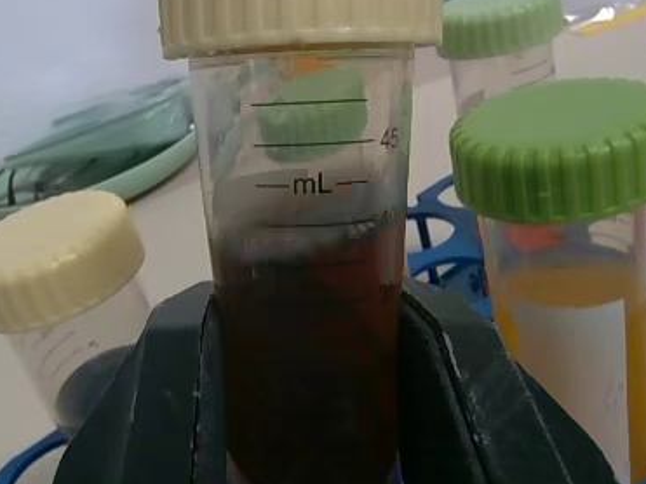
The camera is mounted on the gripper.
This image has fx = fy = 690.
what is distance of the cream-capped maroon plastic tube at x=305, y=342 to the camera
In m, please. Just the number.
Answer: 0.082
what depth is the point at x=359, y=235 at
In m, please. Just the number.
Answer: 0.080
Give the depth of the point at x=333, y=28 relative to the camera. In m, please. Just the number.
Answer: 0.071
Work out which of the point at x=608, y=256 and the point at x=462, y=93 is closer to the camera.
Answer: point at x=608, y=256
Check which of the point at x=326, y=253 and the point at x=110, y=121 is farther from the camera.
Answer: point at x=110, y=121
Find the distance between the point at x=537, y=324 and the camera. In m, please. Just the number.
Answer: 0.122
